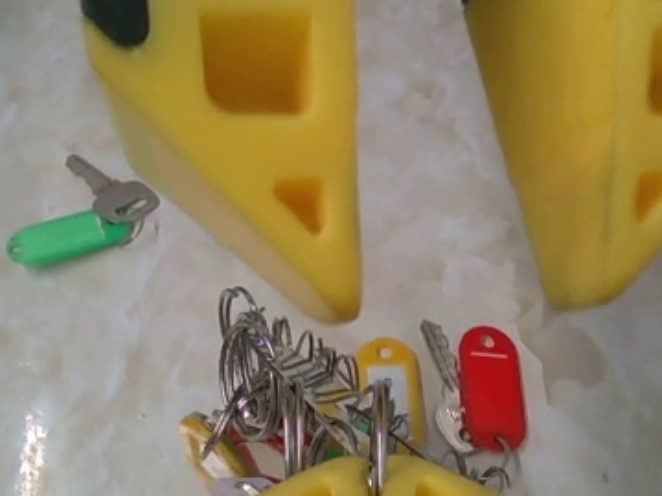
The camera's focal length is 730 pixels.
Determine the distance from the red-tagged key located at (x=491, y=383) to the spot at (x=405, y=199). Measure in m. approximately 0.096 meters
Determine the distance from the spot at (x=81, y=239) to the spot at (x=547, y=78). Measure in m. approximately 0.244 meters
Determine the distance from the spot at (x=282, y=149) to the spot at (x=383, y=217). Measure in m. approximately 0.239 meters
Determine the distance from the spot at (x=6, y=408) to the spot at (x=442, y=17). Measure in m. approximately 0.283 meters
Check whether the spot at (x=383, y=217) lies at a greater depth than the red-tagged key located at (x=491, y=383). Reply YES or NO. YES
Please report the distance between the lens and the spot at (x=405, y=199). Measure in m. approximately 0.315 meters
